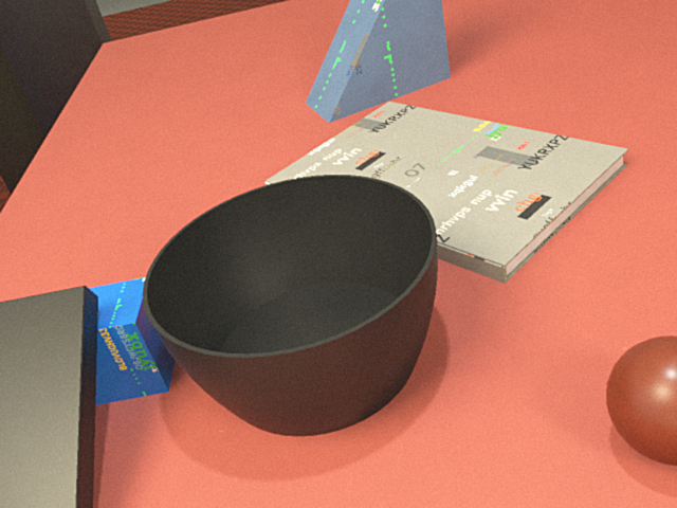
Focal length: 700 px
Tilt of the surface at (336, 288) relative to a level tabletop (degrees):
0
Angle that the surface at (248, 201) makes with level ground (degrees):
87
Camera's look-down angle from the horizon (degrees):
35
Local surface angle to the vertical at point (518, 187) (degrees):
90
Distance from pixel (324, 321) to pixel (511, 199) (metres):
0.12
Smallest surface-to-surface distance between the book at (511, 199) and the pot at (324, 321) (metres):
0.03
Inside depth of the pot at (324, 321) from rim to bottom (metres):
0.05
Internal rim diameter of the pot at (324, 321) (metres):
0.12
